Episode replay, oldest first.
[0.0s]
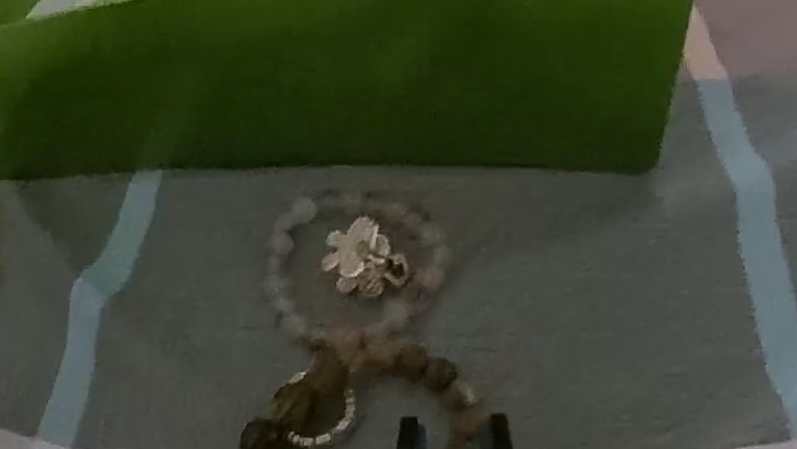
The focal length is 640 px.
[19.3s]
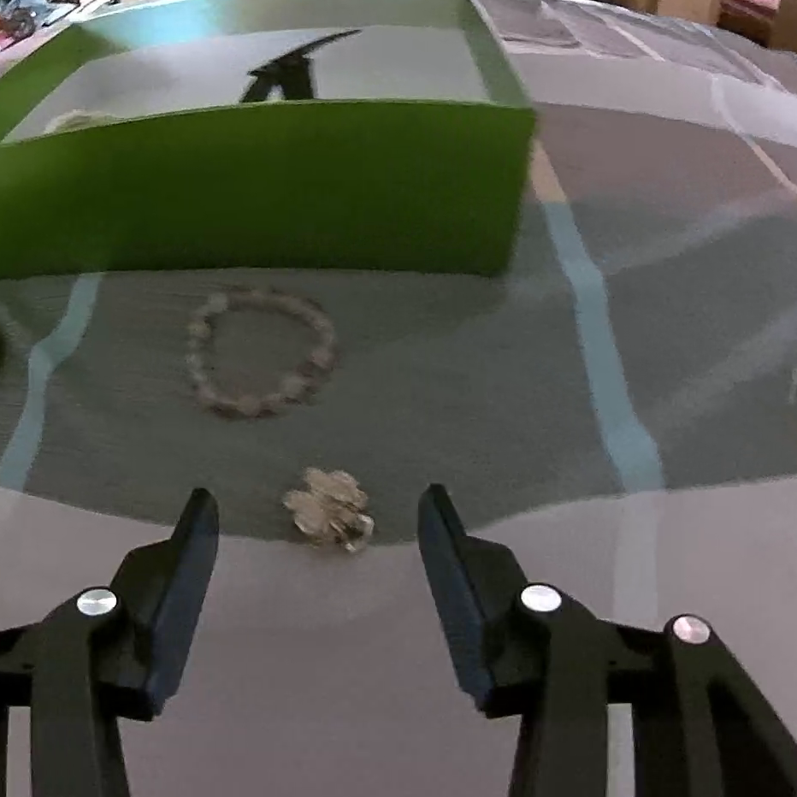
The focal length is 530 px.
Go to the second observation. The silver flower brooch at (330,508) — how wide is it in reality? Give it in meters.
I'd estimate 0.026 m.
